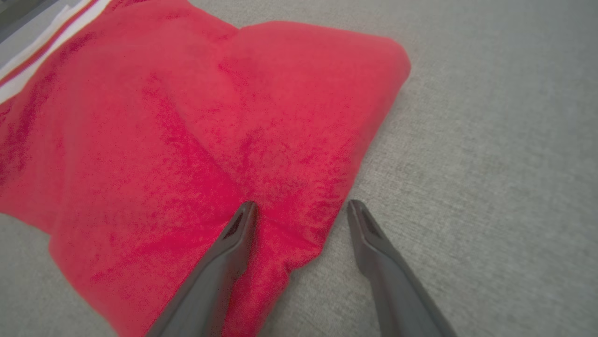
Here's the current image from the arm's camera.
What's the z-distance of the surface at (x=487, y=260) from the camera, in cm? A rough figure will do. Approx. 8 cm.
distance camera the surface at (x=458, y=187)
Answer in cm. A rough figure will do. Approx. 9 cm.
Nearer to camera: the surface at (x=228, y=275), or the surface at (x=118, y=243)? The surface at (x=228, y=275).
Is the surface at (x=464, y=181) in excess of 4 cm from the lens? Yep.
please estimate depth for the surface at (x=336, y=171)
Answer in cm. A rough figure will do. Approx. 10 cm.
